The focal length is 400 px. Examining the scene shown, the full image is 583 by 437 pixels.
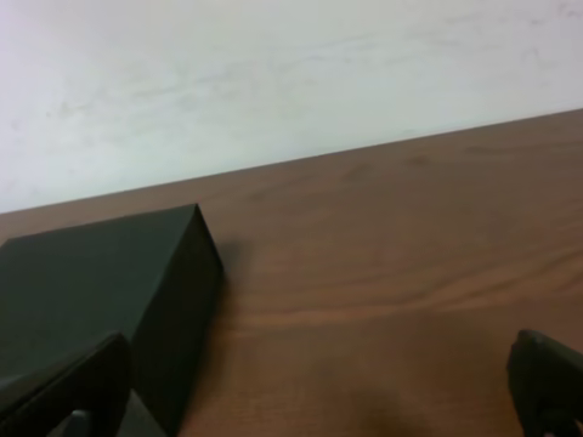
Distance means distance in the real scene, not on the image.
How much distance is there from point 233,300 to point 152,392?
0.13 m

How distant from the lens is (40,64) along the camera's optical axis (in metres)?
0.59

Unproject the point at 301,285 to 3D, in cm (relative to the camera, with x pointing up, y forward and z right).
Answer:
(-6.3, 37.0, 1.0)

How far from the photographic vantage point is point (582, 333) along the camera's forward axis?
256mm

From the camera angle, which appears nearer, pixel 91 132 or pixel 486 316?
pixel 486 316

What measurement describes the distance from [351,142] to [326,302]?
32.6 centimetres

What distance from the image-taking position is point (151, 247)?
32.9 centimetres

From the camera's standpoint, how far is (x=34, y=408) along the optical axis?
67 mm

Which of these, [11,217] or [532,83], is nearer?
[532,83]

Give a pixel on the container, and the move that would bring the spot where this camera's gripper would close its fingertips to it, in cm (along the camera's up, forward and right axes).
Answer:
(75, 302), offset (-2.6, 19.3, -15.8)

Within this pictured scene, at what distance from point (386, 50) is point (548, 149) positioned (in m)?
0.24

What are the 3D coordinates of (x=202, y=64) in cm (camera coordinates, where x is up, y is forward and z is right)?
(21.7, 56.3, -12.5)

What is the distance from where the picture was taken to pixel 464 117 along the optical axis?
1.850ft

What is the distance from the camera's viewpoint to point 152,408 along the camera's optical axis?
25.0 centimetres

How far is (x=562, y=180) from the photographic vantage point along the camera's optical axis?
1.344 feet

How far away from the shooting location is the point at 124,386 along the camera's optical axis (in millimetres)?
95

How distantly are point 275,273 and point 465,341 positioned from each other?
0.615 feet

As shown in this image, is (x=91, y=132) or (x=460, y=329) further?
(x=91, y=132)
